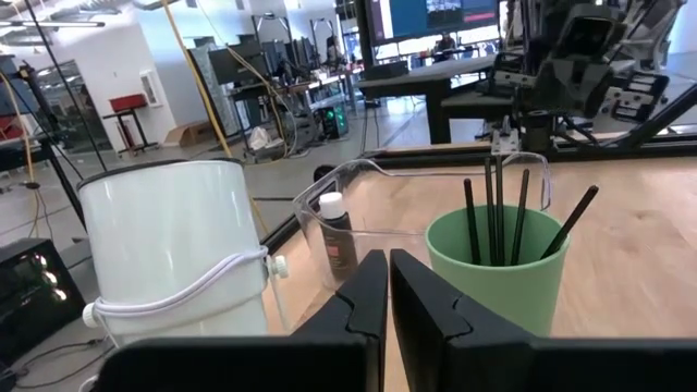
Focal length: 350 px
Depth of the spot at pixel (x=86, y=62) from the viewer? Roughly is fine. Around 4.90 meters.
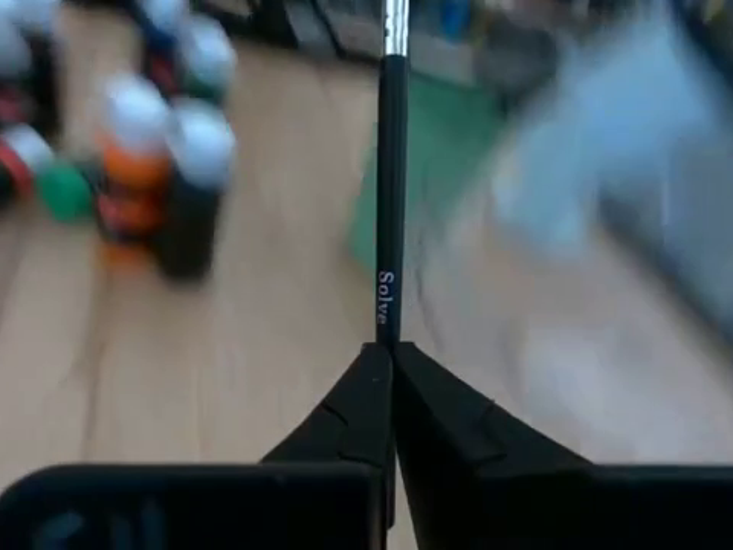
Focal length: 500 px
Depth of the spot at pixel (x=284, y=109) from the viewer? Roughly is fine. Around 0.50 meters.
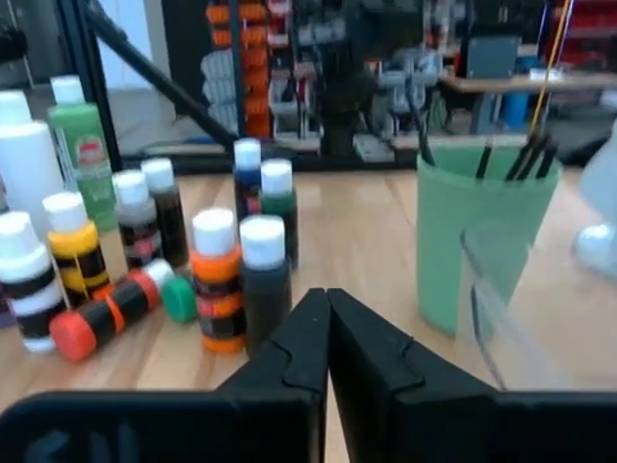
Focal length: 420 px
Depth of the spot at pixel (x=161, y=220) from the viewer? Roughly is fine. Around 0.37 meters.
